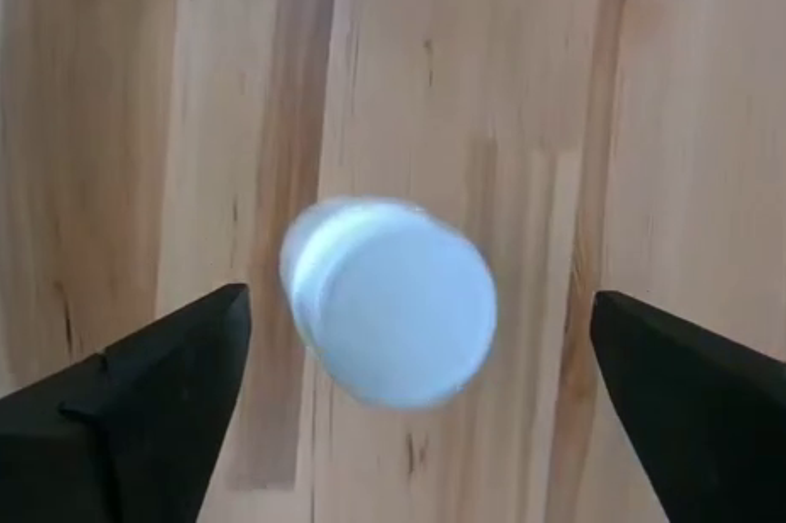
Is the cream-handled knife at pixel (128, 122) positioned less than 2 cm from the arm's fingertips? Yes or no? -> I can't spot any cream-handled knife.
How far does the white-capped bottle sit from the gripper fingertips? -> ~1.0 cm
